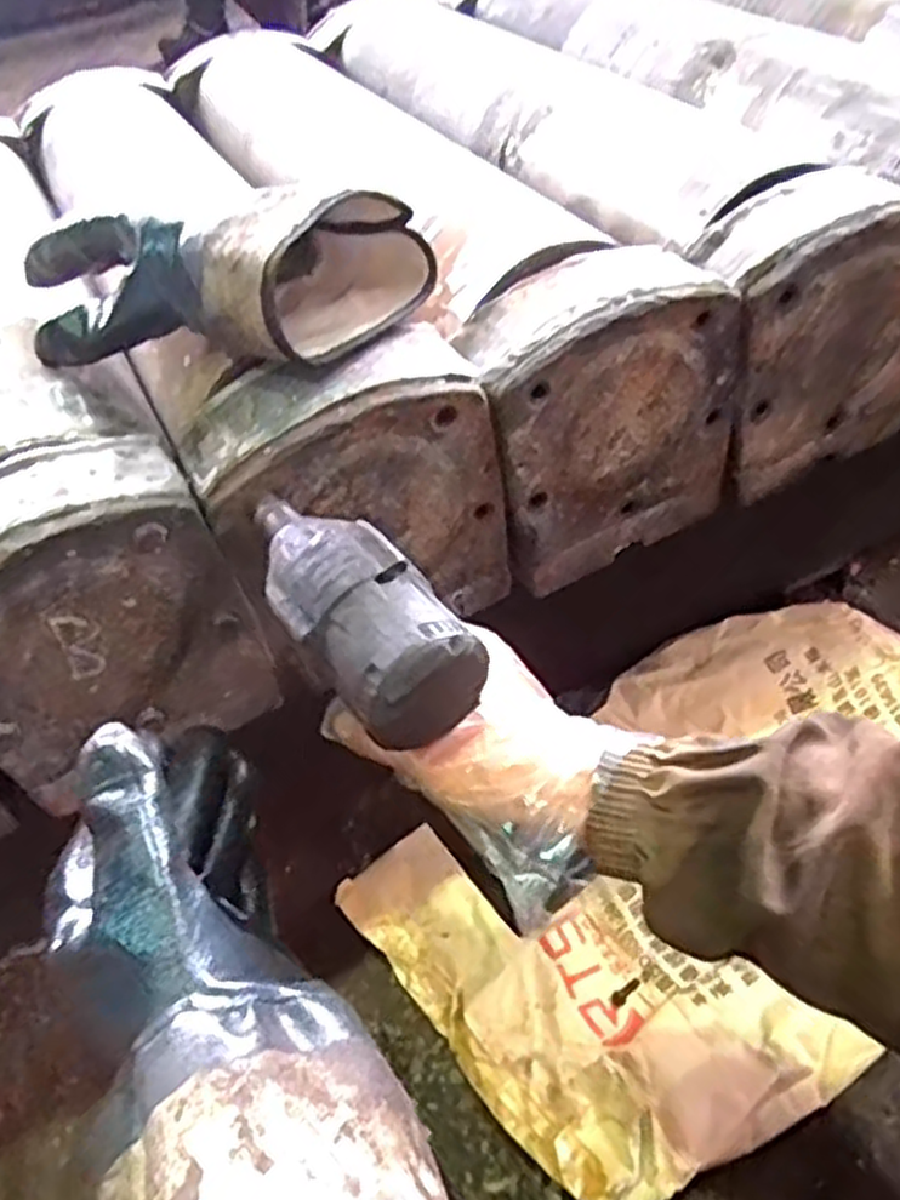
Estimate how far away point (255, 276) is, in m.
0.476
